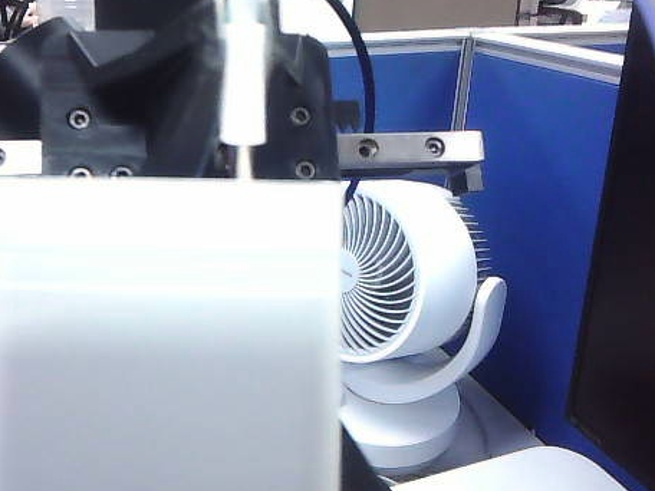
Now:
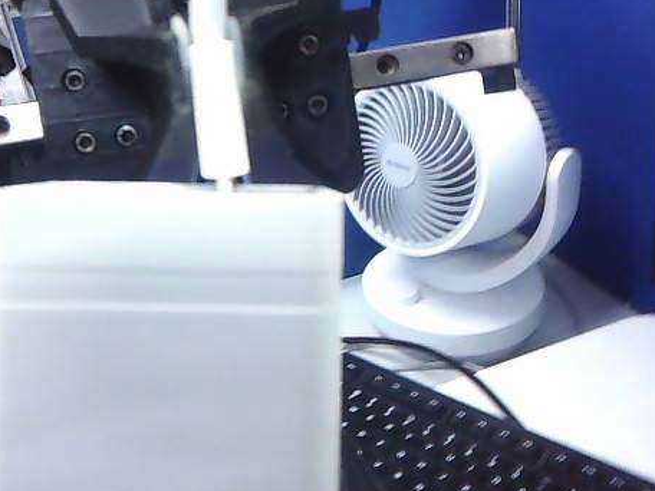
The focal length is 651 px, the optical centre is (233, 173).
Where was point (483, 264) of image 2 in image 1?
[407, 377]
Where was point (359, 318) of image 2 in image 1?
hidden
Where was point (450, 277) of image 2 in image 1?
[375, 386]
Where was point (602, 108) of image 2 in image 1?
[529, 242]
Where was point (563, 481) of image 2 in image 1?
out of view
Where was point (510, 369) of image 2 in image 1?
[423, 486]
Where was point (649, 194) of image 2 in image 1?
[565, 330]
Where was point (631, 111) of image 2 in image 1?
[555, 250]
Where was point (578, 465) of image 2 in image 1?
out of view
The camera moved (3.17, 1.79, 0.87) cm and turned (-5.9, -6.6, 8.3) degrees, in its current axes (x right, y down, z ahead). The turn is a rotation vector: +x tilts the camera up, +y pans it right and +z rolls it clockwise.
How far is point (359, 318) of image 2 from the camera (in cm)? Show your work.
In image 1: hidden, so can't triangulate
Depth ≈ 79.2 cm
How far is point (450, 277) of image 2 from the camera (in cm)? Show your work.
In image 1: (375, 386)
Lens distortion: small
Corrected for the turn = (375, 386) rotated by (5.9, 6.6, -8.3) degrees = (476, 292)
Disparity in x = 476 - 450 = 26 px
Pixels from centre = 476 - 233 = 243 px
Depth = (focal length · move right - pixels from centre · move ahead) / disparity = (651 · 3.17 - 243 · 0.87) / 26 = (2063.67 - 211.41) / 26 = 1852.26 / 26 = 71.2 cm
